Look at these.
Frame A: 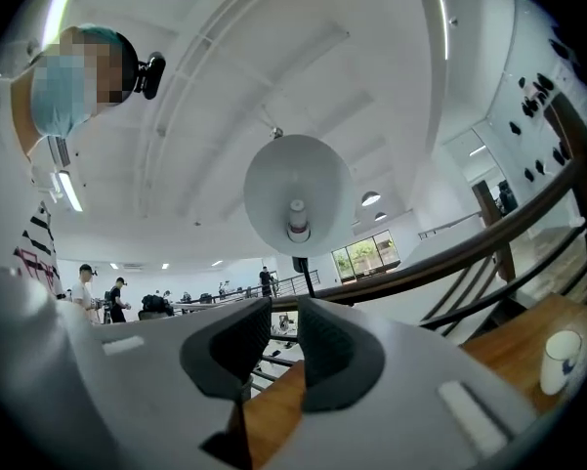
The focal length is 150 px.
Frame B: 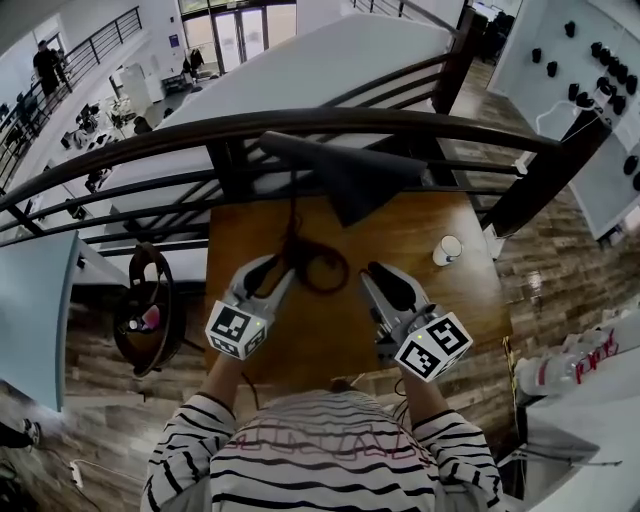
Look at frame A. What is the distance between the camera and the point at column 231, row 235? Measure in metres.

5.46 m.

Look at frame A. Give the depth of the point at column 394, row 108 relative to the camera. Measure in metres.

2.29 m.

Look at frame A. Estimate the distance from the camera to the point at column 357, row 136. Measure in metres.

3.25 m.

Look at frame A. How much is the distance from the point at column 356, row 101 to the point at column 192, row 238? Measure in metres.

6.16 m.

